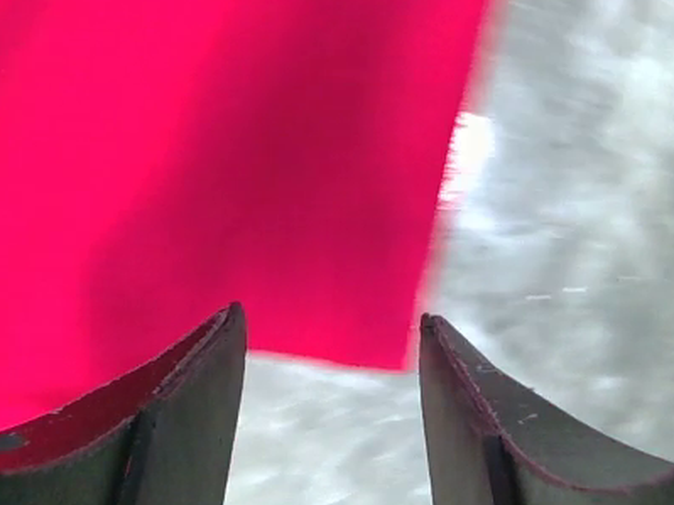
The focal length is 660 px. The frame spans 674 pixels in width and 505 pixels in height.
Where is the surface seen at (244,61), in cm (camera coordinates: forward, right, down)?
(16.5, -2.3, -4.8)

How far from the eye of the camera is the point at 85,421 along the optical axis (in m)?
0.09

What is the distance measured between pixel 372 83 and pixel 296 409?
0.10m

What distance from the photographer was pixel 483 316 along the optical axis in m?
0.19

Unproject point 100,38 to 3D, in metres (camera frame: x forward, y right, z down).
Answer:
(0.162, -0.057, -0.052)

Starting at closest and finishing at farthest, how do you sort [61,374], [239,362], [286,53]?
[239,362], [286,53], [61,374]

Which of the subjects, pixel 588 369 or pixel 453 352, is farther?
pixel 588 369

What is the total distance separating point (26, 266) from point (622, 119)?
16.6cm

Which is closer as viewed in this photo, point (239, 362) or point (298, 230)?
point (239, 362)

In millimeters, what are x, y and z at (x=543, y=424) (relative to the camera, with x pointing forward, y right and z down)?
(84, 27, 22)

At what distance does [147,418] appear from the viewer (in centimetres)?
8.7

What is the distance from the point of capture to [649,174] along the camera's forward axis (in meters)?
0.18

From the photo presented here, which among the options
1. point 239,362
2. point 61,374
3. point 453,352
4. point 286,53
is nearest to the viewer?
point 453,352

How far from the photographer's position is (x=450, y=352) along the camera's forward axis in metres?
0.11

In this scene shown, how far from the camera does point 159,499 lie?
0.09 metres

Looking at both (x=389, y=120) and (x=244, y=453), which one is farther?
(x=244, y=453)

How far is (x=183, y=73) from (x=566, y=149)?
10.2 centimetres

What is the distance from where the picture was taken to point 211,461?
0.387ft

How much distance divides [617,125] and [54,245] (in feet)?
0.51

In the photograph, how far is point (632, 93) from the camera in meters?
0.17

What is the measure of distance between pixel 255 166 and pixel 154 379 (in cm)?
8.5

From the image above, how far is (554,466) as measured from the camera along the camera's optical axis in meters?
0.07

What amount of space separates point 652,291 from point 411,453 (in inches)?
3.50
